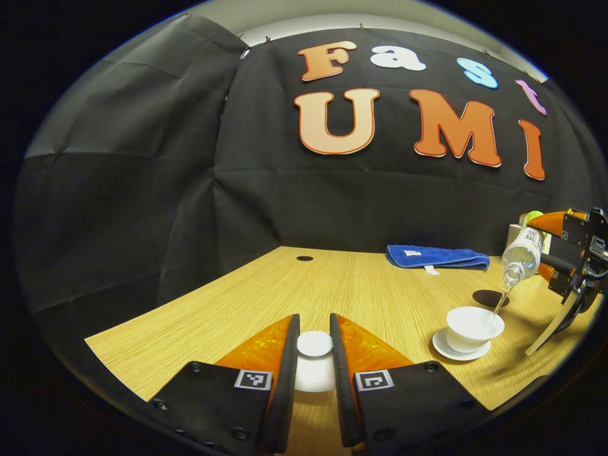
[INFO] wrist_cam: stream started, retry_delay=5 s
1. what is distance between the spot at 314,345 and the folded blue towel at 437,257
About 64.8 cm
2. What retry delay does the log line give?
5 s
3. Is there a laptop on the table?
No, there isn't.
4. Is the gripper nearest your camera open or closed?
It is partly closed, with its fingers around a white object.
5. Pick the nearer of the spot at 314,345 and the folded blue towel at 437,257.
The spot at 314,345
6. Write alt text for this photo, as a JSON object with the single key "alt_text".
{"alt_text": "Wrist-camera view of a gripper holding a white object over a wooden table, while another gripper pours clear liquid from a bottle into a white bowl in front of a black backdrop with colourful letters."}
